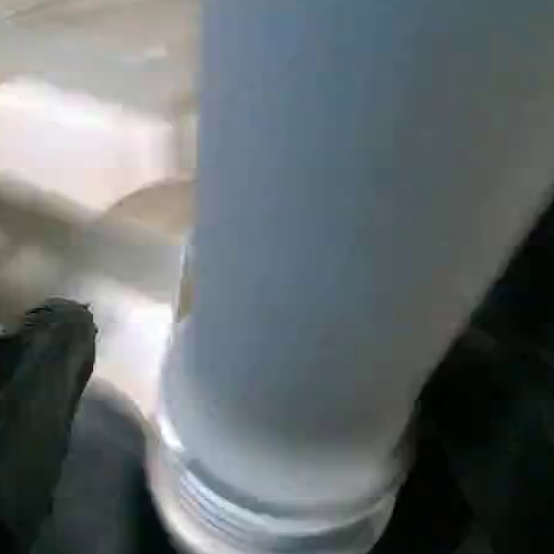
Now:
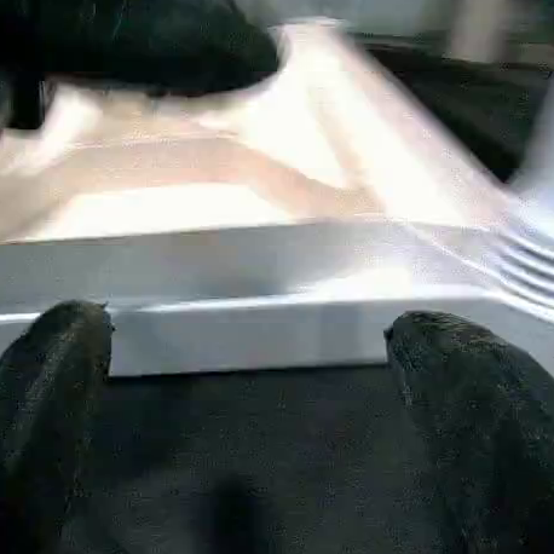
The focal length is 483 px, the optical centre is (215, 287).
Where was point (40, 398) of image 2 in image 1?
on the gripper
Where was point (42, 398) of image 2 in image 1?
on the gripper
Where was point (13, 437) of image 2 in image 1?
on the gripper
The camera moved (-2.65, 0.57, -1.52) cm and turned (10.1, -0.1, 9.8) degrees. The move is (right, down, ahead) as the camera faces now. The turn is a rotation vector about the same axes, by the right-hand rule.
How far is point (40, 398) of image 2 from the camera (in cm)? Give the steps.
In image 1: it moves with the camera, so can't triangulate
Estimated depth ≈ 7.3 cm
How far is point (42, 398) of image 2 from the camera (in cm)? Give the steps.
In image 1: it moves with the camera, so can't triangulate
Estimated depth ≈ 7.3 cm
